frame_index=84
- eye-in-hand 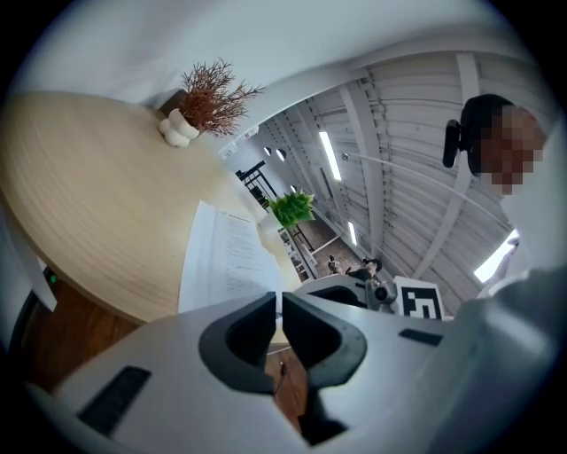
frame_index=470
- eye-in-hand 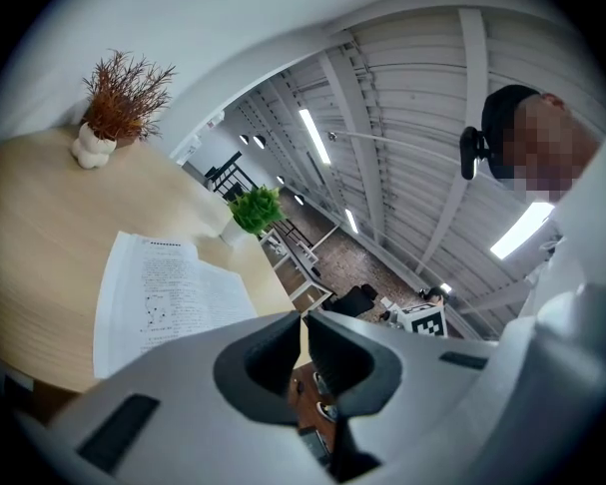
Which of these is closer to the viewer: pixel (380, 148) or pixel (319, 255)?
Pixel (380, 148)
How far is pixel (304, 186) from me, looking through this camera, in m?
~4.68 m
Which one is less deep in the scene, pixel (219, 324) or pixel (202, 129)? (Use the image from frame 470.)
Pixel (219, 324)
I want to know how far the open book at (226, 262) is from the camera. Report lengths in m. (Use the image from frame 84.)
~0.22 m
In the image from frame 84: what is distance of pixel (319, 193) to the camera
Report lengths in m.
~4.72 m
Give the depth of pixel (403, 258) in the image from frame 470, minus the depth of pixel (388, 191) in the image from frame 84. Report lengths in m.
1.50 m
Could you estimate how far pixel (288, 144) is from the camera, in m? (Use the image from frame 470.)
~4.20 m
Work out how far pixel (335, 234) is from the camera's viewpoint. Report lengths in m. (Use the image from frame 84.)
~4.37 m
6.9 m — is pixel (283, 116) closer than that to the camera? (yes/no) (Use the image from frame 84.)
Yes
